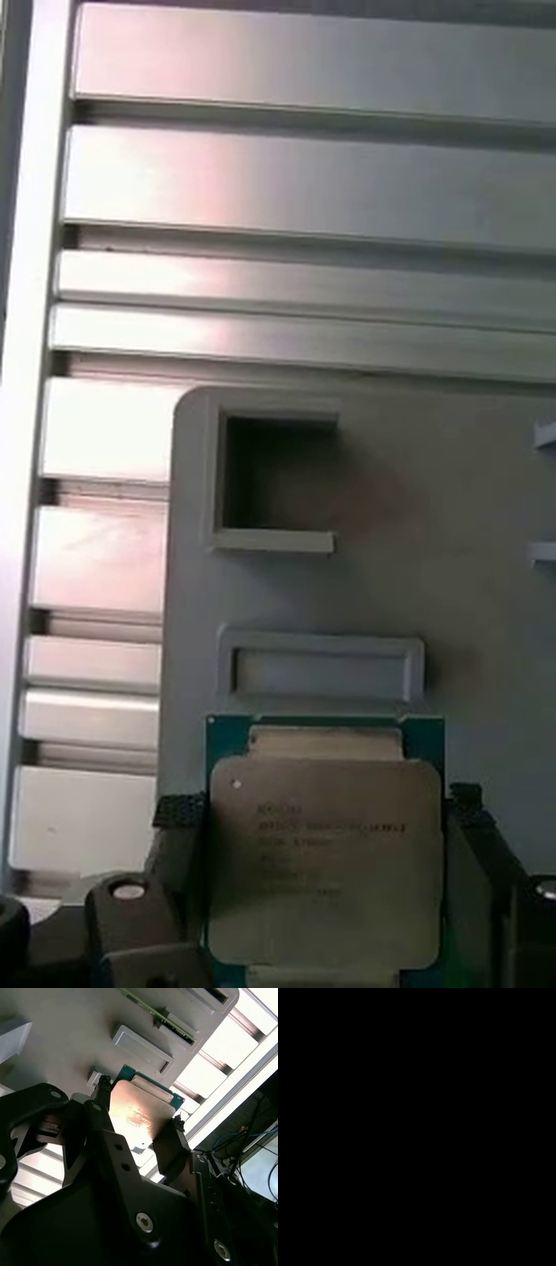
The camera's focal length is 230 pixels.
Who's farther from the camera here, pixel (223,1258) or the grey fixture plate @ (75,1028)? grey fixture plate @ (75,1028)
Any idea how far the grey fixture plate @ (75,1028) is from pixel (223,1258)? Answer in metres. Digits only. 0.199
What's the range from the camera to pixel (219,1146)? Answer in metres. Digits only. 1.279
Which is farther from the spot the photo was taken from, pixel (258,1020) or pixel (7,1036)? pixel (258,1020)
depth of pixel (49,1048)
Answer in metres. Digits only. 0.207
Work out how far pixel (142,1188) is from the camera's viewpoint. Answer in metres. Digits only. 0.074
